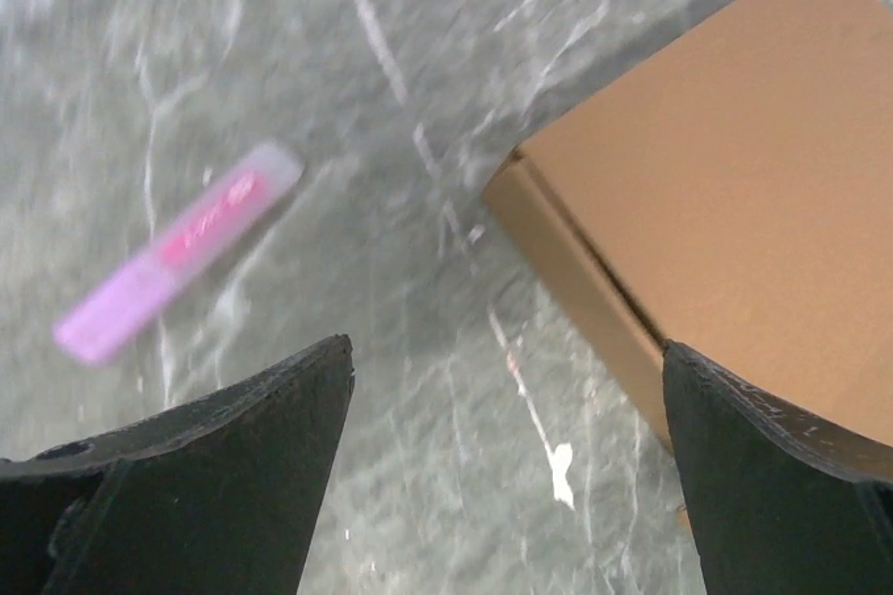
<question>real length of the pink highlighter seen at 126,302? Roughly is fine.</question>
<answer>12 centimeters</answer>
<question>What width must the gripper clear to close on the pink highlighter seen at 126,302? Roughly is fine.</question>
<answer>2 centimeters</answer>
<question>how far is it the box seen at 761,210 to the pink highlighter seen at 126,302
Roughly is fine.</question>
<answer>28 centimeters</answer>
